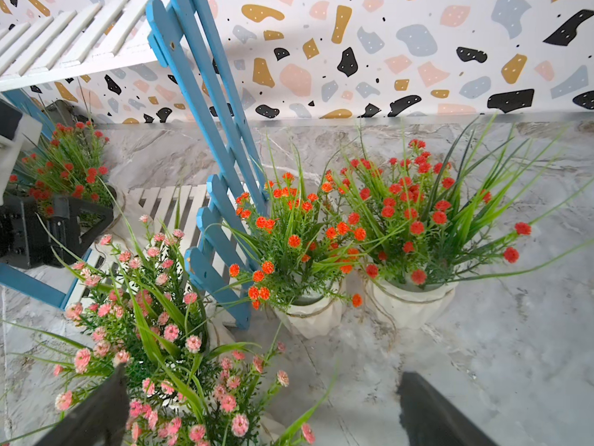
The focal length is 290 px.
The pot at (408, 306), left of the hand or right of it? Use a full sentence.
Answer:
Horizontally, the pot at (408, 306) is offset from the gripper to the right.
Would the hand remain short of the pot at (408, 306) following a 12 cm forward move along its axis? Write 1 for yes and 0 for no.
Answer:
1
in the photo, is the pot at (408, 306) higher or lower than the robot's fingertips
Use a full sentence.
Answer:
The pot at (408, 306) is higher in the photo.
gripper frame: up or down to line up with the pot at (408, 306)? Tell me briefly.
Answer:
Shift down.
